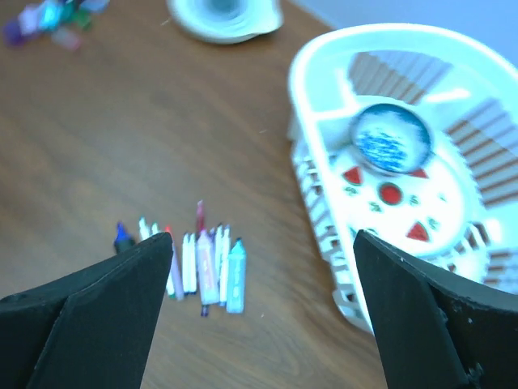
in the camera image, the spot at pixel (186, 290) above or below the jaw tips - below
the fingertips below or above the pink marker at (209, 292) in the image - above
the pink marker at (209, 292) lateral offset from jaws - 7.3 cm to the left
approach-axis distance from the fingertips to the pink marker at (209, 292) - 9.2 cm
